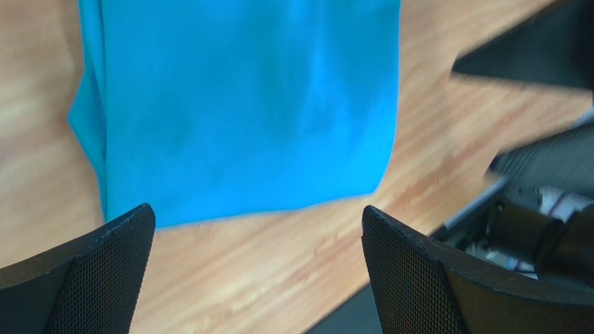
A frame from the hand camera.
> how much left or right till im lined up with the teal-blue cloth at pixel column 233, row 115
Left: 1.7 centimeters
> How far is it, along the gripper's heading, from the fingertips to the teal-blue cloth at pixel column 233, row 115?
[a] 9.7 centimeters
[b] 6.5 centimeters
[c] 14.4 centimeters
a
